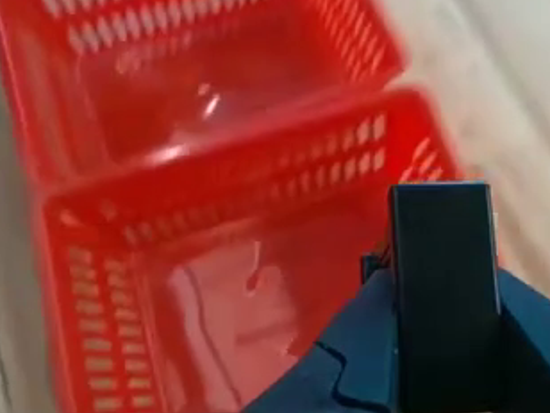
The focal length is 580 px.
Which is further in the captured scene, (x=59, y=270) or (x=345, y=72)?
(x=345, y=72)

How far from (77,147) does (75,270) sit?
70mm

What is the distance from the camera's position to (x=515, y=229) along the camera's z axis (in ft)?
0.850

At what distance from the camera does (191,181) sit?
0.791 feet

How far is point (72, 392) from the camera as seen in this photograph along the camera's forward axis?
0.658 ft

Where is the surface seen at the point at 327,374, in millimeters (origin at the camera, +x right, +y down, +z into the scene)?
(6, 19, 67)

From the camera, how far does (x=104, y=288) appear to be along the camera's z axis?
9.56 inches

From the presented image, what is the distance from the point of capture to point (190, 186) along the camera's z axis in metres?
0.244

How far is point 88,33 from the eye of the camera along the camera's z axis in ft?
1.001

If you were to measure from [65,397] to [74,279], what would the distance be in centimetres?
4.3

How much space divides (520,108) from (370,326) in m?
0.243

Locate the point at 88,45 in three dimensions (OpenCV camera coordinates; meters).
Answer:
(-0.091, -0.081, 0.311)

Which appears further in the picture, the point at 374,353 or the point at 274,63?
the point at 274,63

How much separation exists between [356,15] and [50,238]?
158mm

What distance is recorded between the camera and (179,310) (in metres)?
0.264

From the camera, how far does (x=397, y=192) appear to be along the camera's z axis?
89 mm

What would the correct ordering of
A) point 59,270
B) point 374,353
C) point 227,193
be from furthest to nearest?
1. point 227,193
2. point 59,270
3. point 374,353

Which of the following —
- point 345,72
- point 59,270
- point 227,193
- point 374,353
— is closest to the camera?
point 374,353

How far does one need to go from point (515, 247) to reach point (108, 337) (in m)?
0.176

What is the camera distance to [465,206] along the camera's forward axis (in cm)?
8.6

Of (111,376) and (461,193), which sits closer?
(461,193)

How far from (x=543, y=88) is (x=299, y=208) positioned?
145 mm

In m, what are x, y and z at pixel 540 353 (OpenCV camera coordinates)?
(0.033, 0.018, 0.067)
